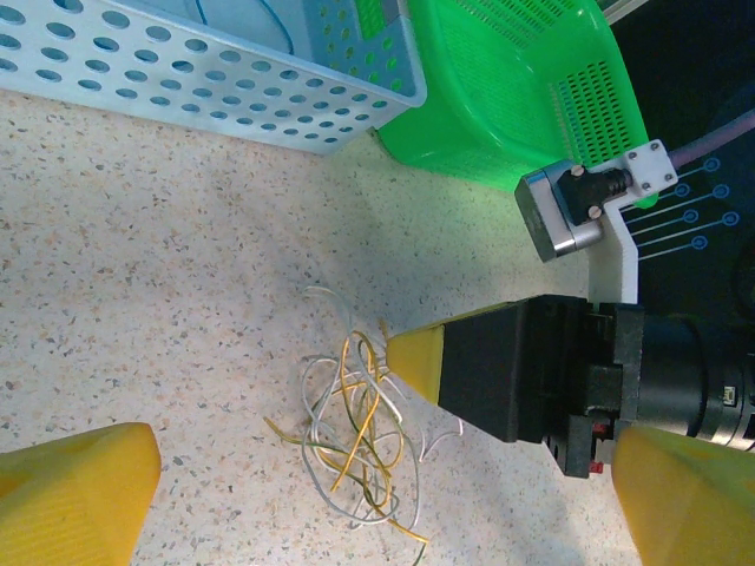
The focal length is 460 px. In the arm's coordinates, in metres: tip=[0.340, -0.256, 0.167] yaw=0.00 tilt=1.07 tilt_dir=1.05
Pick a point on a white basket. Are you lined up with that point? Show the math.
White basket: pixel (130, 58)
Going straight down, the gripper lands at: (147, 458)
Gap right in the image ≈ -0.054 m
Gap up in the image ≈ 0.152 m
Image right, in the arm's axes = (cos(yaw), sin(yaw)) = (cos(0.00), sin(0.00)) = (1.000, 0.000)
Image up, in the arm's axes = (-sin(yaw), cos(yaw)) = (0.000, 1.000)
Move = gap right × image right + gap up × image up = -0.054 × (1.000, 0.000) + 0.152 × (0.000, 1.000) = (-0.054, 0.152) m
New position = tip + move = (0.340, -0.256) + (-0.054, 0.152) = (0.286, -0.104) m
Distance to move = √((-0.054)² + 0.152²) = 0.161 m
Lined up (within 0.02 m)? 0.161 ≥ 0.02, so no
